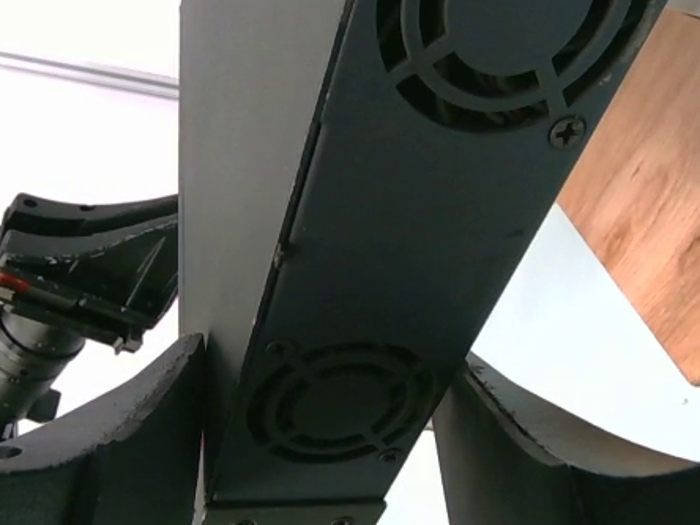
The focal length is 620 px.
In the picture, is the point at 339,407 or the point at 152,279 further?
the point at 152,279

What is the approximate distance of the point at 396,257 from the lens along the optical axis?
0.095 metres

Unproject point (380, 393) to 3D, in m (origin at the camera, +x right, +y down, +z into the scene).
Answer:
(0.006, 0.025, 0.118)

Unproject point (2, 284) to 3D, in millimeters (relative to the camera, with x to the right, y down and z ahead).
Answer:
(-185, 12, 321)

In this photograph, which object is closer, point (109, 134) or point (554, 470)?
point (554, 470)

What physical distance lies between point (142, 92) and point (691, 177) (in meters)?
0.883

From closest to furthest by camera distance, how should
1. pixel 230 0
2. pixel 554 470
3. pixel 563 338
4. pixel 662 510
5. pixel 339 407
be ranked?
pixel 662 510, pixel 554 470, pixel 339 407, pixel 230 0, pixel 563 338

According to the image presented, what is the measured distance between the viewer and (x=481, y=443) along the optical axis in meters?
0.099

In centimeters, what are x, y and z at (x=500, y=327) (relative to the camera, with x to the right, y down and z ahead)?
(13.8, 5.9, 57.6)

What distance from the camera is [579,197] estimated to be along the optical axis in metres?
0.472

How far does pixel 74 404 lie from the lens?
3.089 feet

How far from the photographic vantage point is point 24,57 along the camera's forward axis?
89.2 cm

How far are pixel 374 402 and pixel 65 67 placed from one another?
3.193 ft

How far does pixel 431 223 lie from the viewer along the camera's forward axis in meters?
0.092

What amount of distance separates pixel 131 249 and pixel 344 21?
0.972 ft

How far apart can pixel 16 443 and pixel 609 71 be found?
9.0 centimetres

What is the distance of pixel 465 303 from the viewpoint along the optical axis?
106mm

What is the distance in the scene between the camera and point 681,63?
0.391m

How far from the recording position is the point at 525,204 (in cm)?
9.4

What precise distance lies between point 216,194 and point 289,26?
66 millimetres

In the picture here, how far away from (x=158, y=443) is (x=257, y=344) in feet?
0.070

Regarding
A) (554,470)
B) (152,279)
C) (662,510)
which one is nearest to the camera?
(662,510)
